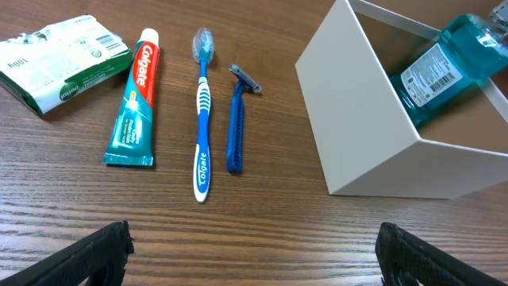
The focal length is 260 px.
(1) If you push the green packet at (60, 59) sideways from its left side, as seen from the camera, does it move toward the gripper or away from the gripper?
Solution: toward the gripper
(2) If something is placed just right of the blue mouthwash bottle at (466, 56) in the picture, is it on the side of the blue mouthwash bottle at (466, 56) that faces the green packet at (60, 59)?
Solution: no
(3) When painting this scene from back to front, would the blue mouthwash bottle at (466, 56) be painted after the green packet at (60, 59)?
Solution: no
(4) In photo terms, if a rope tied to the blue mouthwash bottle at (466, 56) is pulled rightwards, does the blue mouthwash bottle at (466, 56) move away from the centre or toward the centre?
Solution: away from the centre
(5) With view-space z negative in front of the camera, would the green packet at (60, 59) or the blue mouthwash bottle at (466, 56) have a z of greater magnitude? Answer the blue mouthwash bottle at (466, 56) or the green packet at (60, 59).
Solution: the blue mouthwash bottle
